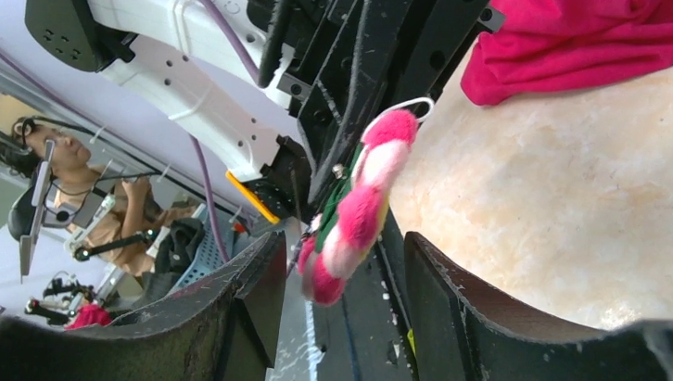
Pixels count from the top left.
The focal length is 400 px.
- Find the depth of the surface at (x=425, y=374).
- Looks like 11.2 cm.
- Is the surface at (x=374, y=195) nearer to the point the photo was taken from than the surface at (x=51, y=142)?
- yes
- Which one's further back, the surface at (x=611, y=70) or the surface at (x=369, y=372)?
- That would be the surface at (x=369, y=372).
